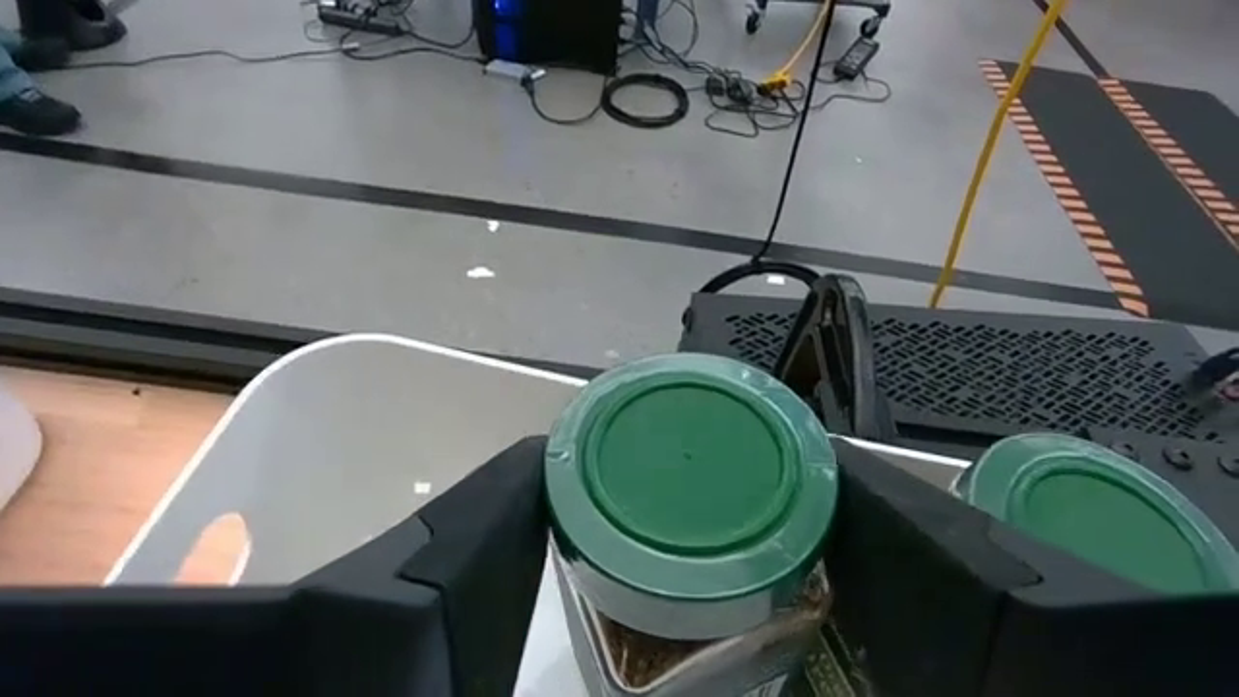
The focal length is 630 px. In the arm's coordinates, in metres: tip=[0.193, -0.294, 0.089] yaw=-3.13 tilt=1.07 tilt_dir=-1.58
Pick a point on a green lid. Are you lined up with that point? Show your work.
Green lid: pixel (692, 465)
Going straight down, the gripper lands at: (683, 457)
Gap right in the picture ≈ -0.001 m
Gap up in the picture ≈ -0.010 m
Picture right, in the arm's axes = (cos(yaw), sin(yaw)) = (cos(-3.13), sin(-3.13)) = (-1.000, -0.012)
Picture up, in the arm's axes = (-sin(yaw), cos(yaw)) = (0.012, -1.000)
Move = gap right × picture right + gap up × picture up = -0.001 × (-1.000, -0.012) + (-0.010) × (0.012, -1.000) = (0.001, 0.010) m
New position = tip + move = (0.193, -0.294) + (0.001, 0.010) = (0.194, -0.284) m
Length of the move = √(0.001² + 0.010²) = 0.010 m
Lined up (within 0.02 m)? 0.010 < 0.02, so yes
